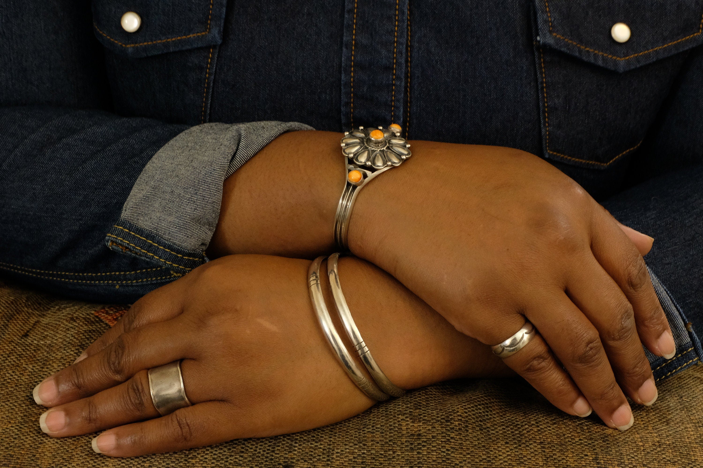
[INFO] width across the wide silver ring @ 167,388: 2.0 cm
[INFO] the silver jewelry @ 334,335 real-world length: 6.3 cm
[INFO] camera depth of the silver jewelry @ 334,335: 28.7 cm
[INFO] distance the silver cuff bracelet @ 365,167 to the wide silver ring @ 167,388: 13.4 cm
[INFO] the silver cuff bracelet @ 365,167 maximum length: 6.3 cm
